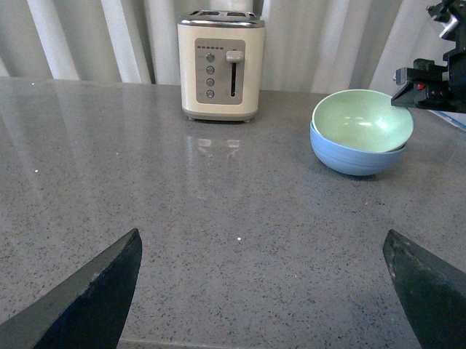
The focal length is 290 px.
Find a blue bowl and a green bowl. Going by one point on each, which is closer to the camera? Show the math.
Blue bowl: at (346, 160), depth ≈ 37.3 cm
Green bowl: at (358, 119), depth ≈ 45.1 cm
Depths: 37.3 < 45.1
Closer to the camera: blue bowl
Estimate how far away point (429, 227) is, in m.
0.332
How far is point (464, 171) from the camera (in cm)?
44.9
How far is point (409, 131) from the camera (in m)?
0.377
